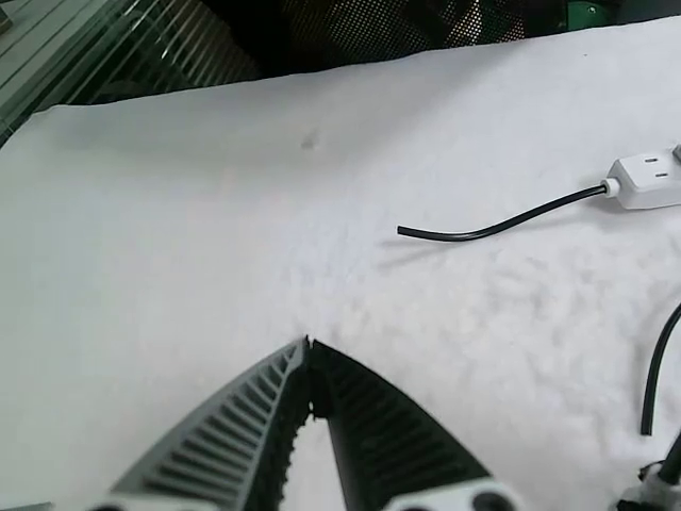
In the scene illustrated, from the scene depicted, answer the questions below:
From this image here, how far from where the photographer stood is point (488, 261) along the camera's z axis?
0.934 ft

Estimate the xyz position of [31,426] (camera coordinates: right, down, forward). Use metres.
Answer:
(-0.186, 0.101, 0.287)

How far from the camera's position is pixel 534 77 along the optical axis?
38.7 centimetres

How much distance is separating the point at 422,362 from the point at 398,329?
2.4 centimetres

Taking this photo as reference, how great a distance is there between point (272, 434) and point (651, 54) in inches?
16.54

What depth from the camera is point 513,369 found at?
0.786 ft

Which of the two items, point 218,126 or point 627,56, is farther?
point 218,126

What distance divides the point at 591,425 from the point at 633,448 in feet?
0.06

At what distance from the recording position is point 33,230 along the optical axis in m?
0.42

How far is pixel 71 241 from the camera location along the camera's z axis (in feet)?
1.29

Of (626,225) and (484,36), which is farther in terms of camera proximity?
(484,36)

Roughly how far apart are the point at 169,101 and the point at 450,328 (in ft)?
1.31

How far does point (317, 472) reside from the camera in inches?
9.06

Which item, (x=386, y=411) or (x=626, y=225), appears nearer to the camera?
(x=386, y=411)

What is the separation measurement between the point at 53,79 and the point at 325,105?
1.549ft

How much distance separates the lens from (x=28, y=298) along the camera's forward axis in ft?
1.19

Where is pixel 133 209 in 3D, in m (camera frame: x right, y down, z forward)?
(-0.174, -0.039, 0.402)

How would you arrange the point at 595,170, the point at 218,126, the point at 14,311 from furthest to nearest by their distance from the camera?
the point at 218,126 → the point at 14,311 → the point at 595,170

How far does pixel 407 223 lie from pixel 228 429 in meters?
0.24

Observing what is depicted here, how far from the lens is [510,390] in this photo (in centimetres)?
23.4

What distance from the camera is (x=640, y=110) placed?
0.34m

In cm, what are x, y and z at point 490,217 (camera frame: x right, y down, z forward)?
(9.4, -2.5, 30.5)

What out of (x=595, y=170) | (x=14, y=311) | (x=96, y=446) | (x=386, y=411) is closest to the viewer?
(x=386, y=411)
